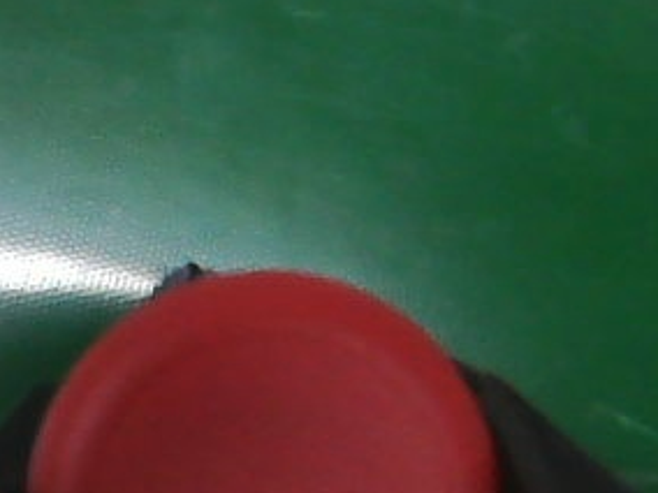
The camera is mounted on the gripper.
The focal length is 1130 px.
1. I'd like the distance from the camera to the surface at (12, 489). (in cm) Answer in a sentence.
Seen from the camera, the surface at (12, 489) lies at a depth of 9.6 centimeters.
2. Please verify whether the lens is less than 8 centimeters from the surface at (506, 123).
No.
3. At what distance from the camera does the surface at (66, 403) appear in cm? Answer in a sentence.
The distance from the camera to the surface at (66, 403) comes out to 9.9 centimeters.
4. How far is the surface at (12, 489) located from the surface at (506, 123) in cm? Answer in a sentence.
The straight-line distance between the surface at (12, 489) and the surface at (506, 123) is 10.5 centimeters.
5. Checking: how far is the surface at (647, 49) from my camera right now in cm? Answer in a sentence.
Along the camera's viewing axis, the surface at (647, 49) is 18.3 centimeters out.
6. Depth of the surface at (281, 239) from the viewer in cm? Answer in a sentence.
Relative to the camera, the surface at (281, 239) sits at a depth of 16.8 centimeters.
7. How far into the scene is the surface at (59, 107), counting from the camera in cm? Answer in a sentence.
Measured from the camera, the surface at (59, 107) is 16.3 centimeters away.
